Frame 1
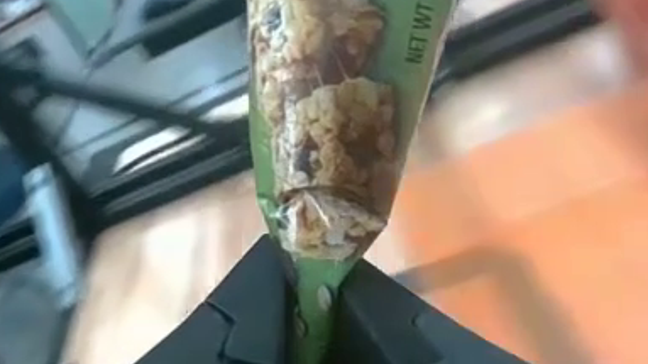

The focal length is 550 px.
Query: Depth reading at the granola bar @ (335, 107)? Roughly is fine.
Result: 8 cm
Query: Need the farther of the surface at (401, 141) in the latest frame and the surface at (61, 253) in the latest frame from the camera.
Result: the surface at (61, 253) in the latest frame
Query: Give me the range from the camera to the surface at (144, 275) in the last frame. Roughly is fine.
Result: 53 cm
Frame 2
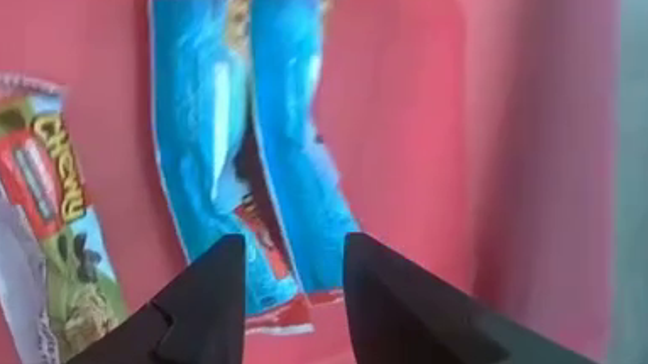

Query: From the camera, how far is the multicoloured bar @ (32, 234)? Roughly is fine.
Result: 15 cm
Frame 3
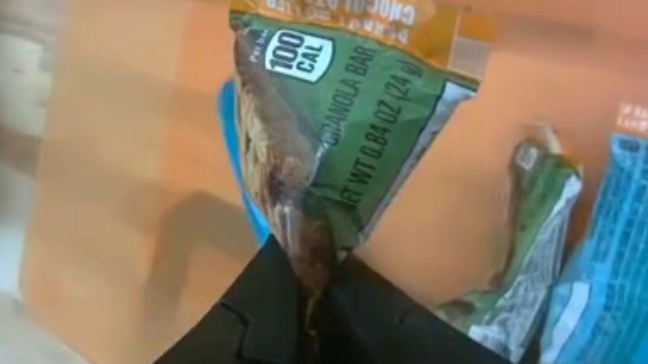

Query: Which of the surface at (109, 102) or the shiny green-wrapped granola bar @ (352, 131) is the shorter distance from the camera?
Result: the shiny green-wrapped granola bar @ (352, 131)
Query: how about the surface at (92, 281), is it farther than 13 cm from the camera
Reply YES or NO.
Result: YES
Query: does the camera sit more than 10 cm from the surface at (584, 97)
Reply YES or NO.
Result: YES
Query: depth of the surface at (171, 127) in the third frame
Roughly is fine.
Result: 28 cm
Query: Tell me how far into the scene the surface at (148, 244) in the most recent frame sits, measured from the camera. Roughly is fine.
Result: 30 cm
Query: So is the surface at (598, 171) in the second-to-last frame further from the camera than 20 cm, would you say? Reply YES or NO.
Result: YES
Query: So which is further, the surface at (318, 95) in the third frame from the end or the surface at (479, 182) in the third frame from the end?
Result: the surface at (479, 182) in the third frame from the end
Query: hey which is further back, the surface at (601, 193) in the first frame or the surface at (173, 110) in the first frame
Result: the surface at (173, 110) in the first frame
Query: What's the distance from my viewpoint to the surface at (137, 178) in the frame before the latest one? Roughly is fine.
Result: 19 cm
